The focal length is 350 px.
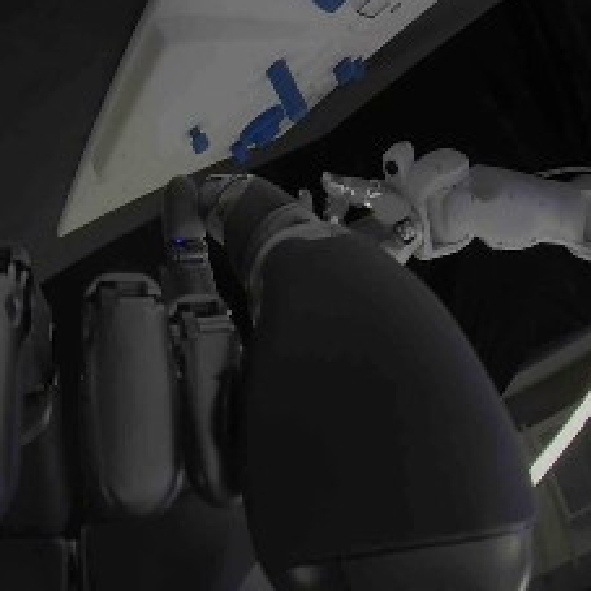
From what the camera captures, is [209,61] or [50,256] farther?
[50,256]

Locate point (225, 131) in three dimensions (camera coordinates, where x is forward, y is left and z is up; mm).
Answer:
(314, 65, 125)

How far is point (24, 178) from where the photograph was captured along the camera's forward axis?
0.156 m

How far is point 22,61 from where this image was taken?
0.306ft

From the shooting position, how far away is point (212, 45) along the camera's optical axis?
0.150 meters

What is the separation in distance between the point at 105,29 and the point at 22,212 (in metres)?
0.131

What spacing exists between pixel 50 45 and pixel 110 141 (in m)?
0.069

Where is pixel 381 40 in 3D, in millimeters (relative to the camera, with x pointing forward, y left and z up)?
(371, -107, 241)

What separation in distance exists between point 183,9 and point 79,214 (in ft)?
0.615

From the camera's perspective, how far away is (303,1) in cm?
18.3

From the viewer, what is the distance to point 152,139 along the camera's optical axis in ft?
0.647

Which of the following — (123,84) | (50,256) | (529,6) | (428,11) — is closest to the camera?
(123,84)

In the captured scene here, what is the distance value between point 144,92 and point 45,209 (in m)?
0.128

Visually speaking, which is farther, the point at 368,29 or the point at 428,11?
the point at 428,11

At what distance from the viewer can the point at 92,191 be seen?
9.04 inches

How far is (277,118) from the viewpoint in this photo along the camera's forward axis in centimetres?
37.5

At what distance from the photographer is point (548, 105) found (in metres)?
1.148

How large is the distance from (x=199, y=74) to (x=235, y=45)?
23 mm

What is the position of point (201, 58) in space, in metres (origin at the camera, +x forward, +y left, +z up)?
(0.156, 0.045, 0.095)

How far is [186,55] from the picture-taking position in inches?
5.58

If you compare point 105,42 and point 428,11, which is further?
point 428,11

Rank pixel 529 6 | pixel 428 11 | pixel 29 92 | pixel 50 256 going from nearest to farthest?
pixel 29 92 → pixel 50 256 → pixel 428 11 → pixel 529 6
